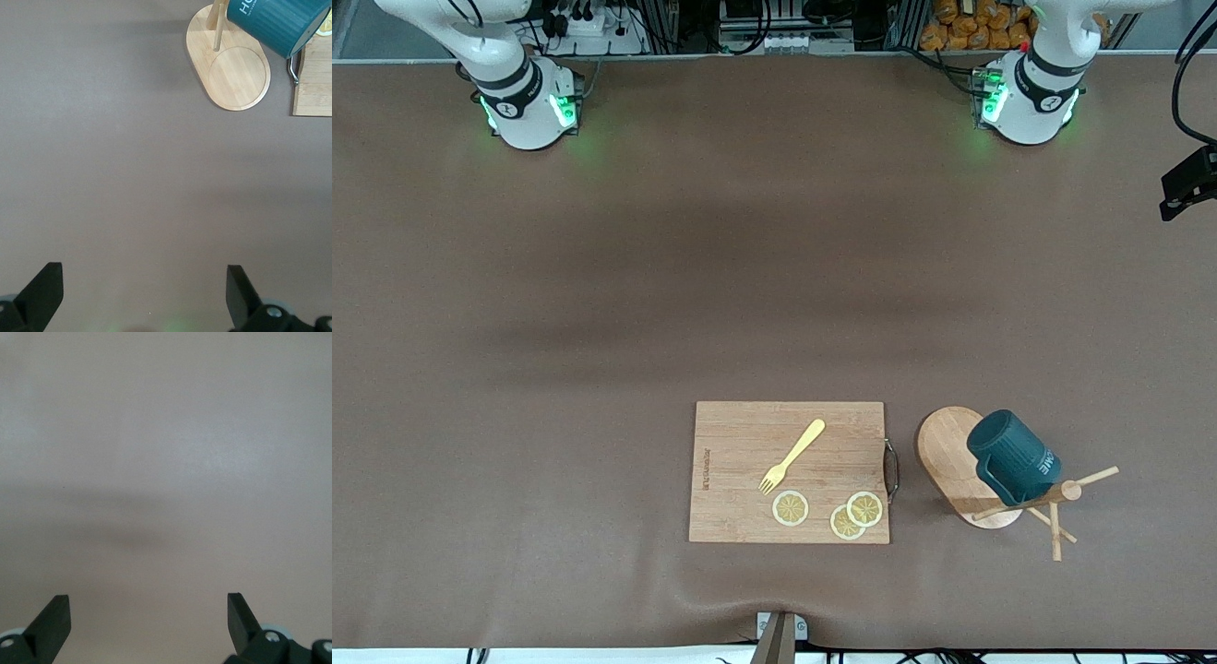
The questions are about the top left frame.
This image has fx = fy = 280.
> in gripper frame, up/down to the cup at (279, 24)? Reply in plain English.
Go 22.2 centimetres up.
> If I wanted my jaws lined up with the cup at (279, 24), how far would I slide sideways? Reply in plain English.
That's 14.5 centimetres right.
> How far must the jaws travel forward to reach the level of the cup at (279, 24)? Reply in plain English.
17.5 centimetres in the pointing direction.
